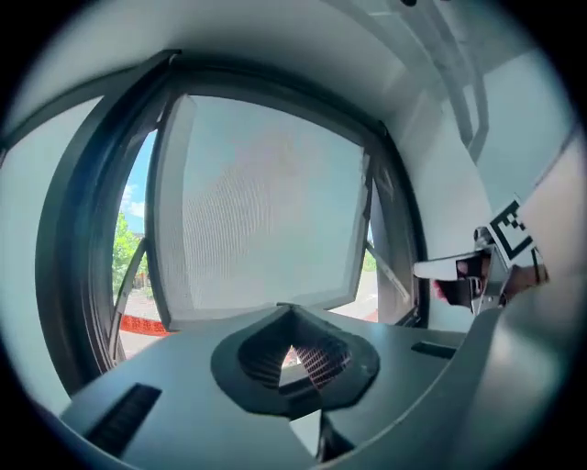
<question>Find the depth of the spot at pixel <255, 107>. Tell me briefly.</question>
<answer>It's about 35.9 centimetres away.</answer>
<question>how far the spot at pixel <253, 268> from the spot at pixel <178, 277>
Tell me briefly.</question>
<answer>About 23.8 centimetres.</answer>
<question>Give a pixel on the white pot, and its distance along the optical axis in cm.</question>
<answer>I can't tell, because I don't see any white pot.</answer>
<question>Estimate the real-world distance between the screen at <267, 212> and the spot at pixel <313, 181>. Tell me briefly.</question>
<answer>I get 20.7 centimetres.</answer>
